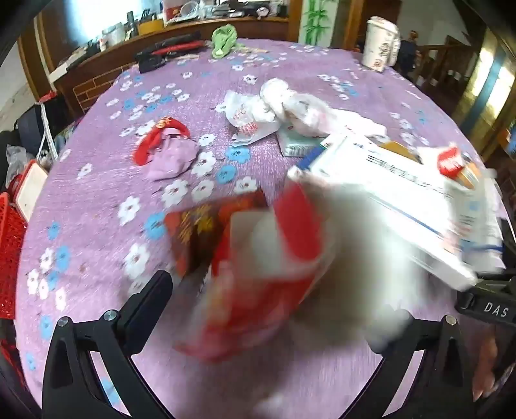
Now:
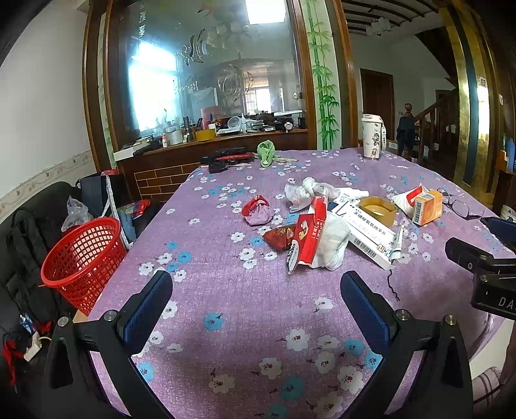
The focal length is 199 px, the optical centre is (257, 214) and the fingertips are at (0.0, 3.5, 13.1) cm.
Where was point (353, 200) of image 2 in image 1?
[366, 147]
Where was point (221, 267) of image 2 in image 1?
[100, 290]
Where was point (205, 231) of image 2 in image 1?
[89, 195]
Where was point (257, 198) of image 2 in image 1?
[164, 125]
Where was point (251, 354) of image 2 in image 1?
out of view
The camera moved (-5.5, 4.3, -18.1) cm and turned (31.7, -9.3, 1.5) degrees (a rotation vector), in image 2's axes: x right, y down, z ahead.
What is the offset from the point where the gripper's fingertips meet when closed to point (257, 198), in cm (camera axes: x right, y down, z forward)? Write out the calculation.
Same point in image 1: (164, 125)
Lens distortion: too large to triangulate
Depth by eye ≈ 35.1 cm
Right of the camera = (x − centre x) × depth / focal length = (257 − 257) × 35.1 / 199 = 0.0 cm
Down from the camera = (y − centre y) × depth / focal length = (198 − 214) × 35.1 / 199 = -2.8 cm
Offset = (right, down, depth) − fingertips = (0.0, -2.8, 35.1) − (0.0, 3.5, 13.1) = (0.0, -6.3, 22.0) cm
Would the fingertips close on that exact spot? no
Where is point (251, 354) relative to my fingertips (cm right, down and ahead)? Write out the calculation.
Same point in image 1: out of view, so can't triangulate
Depth by eye ≈ 14.5 cm
Right of the camera ≈ -0.5 cm
Down from the camera ≈ 12.5 cm
Offset = (right, down, depth) − fingertips = (-0.5, 12.5, 14.5) − (0.0, 3.5, 13.1) = (-0.5, 9.0, 1.4) cm
Would the fingertips close on that exact spot? no
